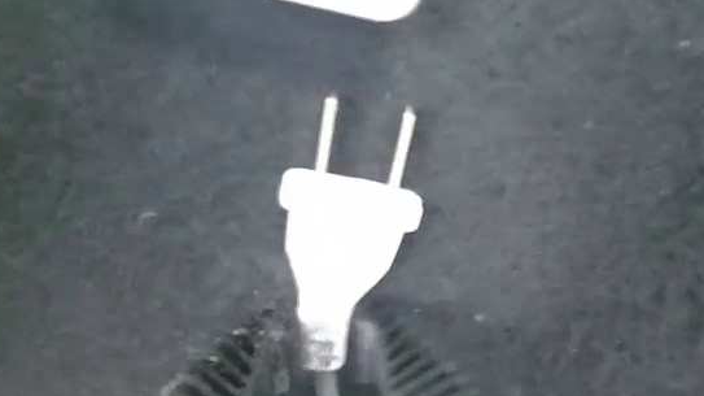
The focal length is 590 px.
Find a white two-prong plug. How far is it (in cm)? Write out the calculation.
Location: (348, 222)
Opposite edges: (286, 237), (417, 227)
Size in the image = √((417 − 286)² + (237 − 227)²) = 131 px
Real size ≈ 2.5 cm
Depth = focal length × real size ÷ size in the image = 590 × 2.5 ÷ 131 = 11.3 cm
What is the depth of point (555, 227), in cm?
11.0
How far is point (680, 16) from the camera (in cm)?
9.6
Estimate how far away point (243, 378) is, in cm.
10.0
